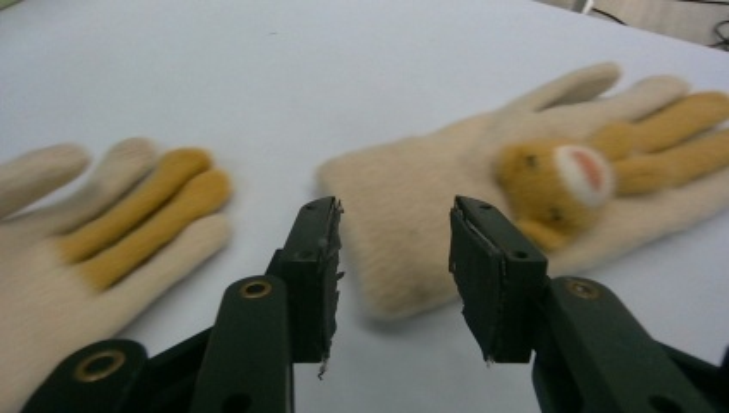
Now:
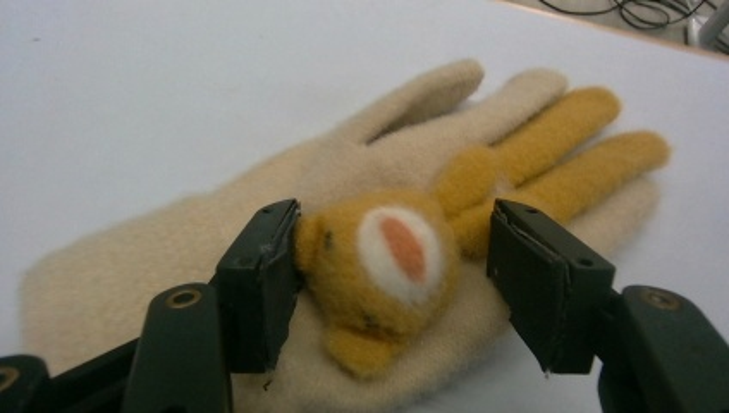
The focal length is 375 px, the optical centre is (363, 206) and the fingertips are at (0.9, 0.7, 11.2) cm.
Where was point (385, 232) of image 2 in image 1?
[577, 158]
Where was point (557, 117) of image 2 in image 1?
[681, 111]
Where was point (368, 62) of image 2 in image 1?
[518, 63]
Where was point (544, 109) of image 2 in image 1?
[670, 104]
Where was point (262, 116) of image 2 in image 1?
[440, 94]
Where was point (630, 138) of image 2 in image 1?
out of view
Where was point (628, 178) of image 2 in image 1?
out of view
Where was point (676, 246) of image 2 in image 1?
out of view
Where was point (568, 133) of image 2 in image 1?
[690, 122]
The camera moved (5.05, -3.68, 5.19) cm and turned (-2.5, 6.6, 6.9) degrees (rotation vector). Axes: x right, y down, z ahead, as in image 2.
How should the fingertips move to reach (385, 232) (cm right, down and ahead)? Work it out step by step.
Same point in image 1: (577, 158)
Lens distortion: small
Corrected for the turn = (577, 158) rotated by (2.5, -6.6, -6.9) degrees = (517, 123)
Shift in x = 517 - 385 = 132 px
Pixels from centre = 517 - 363 = 154 px
Depth = (focal length * move right - pixels from centre * move ahead) / shift = (375 * 5.05 - 154 * 5.19) / 132 = (1893.75 - 799.26) / 132 = 1094.49 / 132 = 8.3 cm
Right of the camera = (x - centre x) * depth / focal length = (385 - 363) * 8.3 / 375 = 0.5 cm
Down from the camera = (y - centre y) * depth / focal length = (232 - 206) * 8.3 / 375 = 0.6 cm
Offset = (right, down, depth) - fingertips = (0.5, 0.6, 8.3) - (0.9, 0.7, 11.2) = (-0.4, -0.1, -2.9) cm
Between the fingers? maybe
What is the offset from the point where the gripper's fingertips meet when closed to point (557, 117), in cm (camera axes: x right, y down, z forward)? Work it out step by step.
Same point in image 1: (681, 111)
Lens distortion: small
Corrected for the turn = (681, 111) rotated by (2.5, -6.6, -6.9) degrees = (604, 69)
Shift in y = 69 - 117 = -48 px
Pixels from centre = 69 - 206 = -137 px
Depth = (focal length * move down - pixels from centre * move ahead) / shift = (375 * (-3.68) - (-137) * 5.19) / (-48) = (-1380 - (-711.03)) / (-48) = -668.97 / (-48) = 13.9 cm
Right of the camera = (x - centre x) * depth / focal length = (557 - 363) * 13.9 / 375 = 7.2 cm
Down from the camera = (y - centre y) * depth / focal length = (117 - 206) * 13.9 / 375 = -3.3 cm
Offset = (right, down, depth) - fingertips = (7.2, -3.3, 13.9) - (0.9, 0.7, 11.2) = (6.3, -4.0, 2.7) cm
Between the fingers? no
